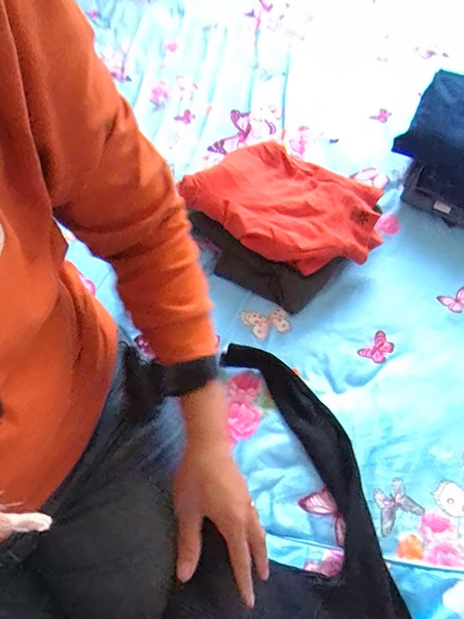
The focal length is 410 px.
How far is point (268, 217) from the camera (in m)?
0.633
